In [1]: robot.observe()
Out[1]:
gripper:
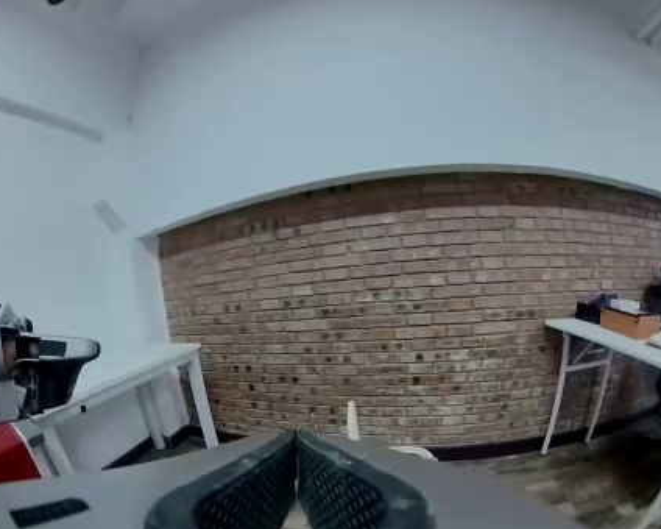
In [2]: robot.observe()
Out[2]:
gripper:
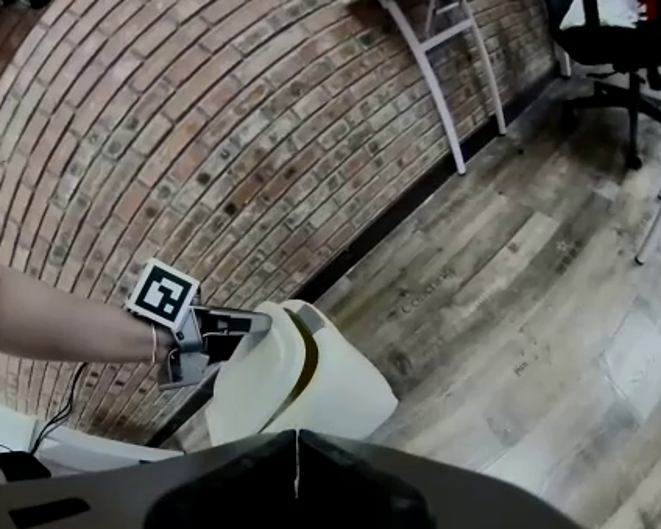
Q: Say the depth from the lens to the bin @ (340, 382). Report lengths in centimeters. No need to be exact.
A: 34
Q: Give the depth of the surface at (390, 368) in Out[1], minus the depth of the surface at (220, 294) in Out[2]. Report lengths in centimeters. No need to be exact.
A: 28
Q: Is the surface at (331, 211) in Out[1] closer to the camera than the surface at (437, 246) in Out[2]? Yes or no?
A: No.
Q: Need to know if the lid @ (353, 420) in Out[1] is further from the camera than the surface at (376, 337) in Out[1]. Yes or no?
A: No.
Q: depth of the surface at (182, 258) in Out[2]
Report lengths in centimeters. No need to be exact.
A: 66
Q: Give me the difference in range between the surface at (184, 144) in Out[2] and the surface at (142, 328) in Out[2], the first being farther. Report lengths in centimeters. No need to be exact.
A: 32
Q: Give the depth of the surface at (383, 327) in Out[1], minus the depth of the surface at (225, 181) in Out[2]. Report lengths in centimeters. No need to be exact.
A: 44
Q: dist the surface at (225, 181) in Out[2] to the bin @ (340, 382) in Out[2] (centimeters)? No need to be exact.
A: 61
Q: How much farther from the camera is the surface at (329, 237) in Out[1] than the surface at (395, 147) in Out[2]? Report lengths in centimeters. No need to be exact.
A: 32
